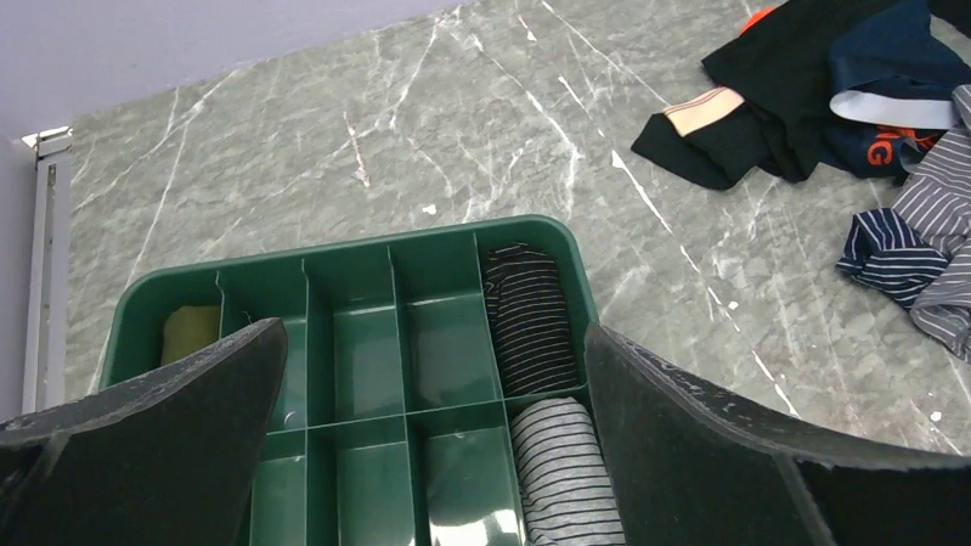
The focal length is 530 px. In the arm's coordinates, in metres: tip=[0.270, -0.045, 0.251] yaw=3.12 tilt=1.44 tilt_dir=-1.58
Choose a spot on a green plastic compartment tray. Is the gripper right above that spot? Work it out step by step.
Green plastic compartment tray: at (385, 484)
Going straight down, the gripper lands at: (471, 485)
Offset right in the picture ≈ -0.059 m
Offset up in the picture ≈ 0.000 m
Picture right, in the arm's axes = (cos(yaw), sin(yaw)) = (cos(3.12), sin(3.12)) = (-1.000, 0.022)
Picture up, in the arm's axes = (-sin(yaw), cos(yaw)) = (-0.022, -1.000)
Move = offset right × picture right + offset up × picture up = -0.059 × (-1.000, 0.022) + 0.000 × (-0.022, -1.000) = (0.059, -0.001) m
Goal = tip + move = (0.270, -0.045) + (0.059, -0.001) = (0.329, -0.046) m
Distance to move = √(0.059² + (-0.001)²) = 0.059 m
Lined up (within 0.02 m)? 0.059 ≥ 0.02, so no
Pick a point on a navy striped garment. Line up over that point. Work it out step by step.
Navy striped garment: at (890, 262)
Going straight down, the gripper lands at: (471, 485)
Offset right in the picture ≈ 0.303 m
Offset up in the picture ≈ 0.142 m
Picture right, in the arm's axes = (cos(yaw), sin(yaw)) = (cos(3.12), sin(3.12)) = (-1.000, 0.022)
Picture up, in the arm's axes = (-sin(yaw), cos(yaw)) = (-0.022, -1.000)
Move = offset right × picture right + offset up × picture up = 0.303 × (-1.000, 0.022) + 0.142 × (-0.022, -1.000) = (-0.306, -0.135) m
Goal = tip + move = (0.270, -0.045) + (-0.306, -0.135) = (-0.036, -0.180) m
Distance to move = √((-0.306)² + (-0.135)²) = 0.334 m
Lined up before the move (within 0.02 m)? 0.334 ≥ 0.02, so no
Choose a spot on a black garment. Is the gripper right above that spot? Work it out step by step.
Black garment: at (529, 317)
Going straight down, the gripper lands at: (471, 485)
Offset right in the picture ≈ 0.041 m
Offset up in the picture ≈ 0.092 m
Picture right, in the arm's axes = (cos(yaw), sin(yaw)) = (cos(3.12), sin(3.12)) = (-1.000, 0.022)
Picture up, in the arm's axes = (-sin(yaw), cos(yaw)) = (-0.022, -1.000)
Move = offset right × picture right + offset up × picture up = 0.041 × (-1.000, 0.022) + 0.092 × (-0.022, -1.000) = (-0.043, -0.091) m
Goal = tip + move = (0.270, -0.045) + (-0.043, -0.091) = (0.227, -0.136) m
Distance to move = √((-0.043)² + (-0.091)²) = 0.101 m
Lined up (within 0.02 m)? 0.101 ≥ 0.02, so no
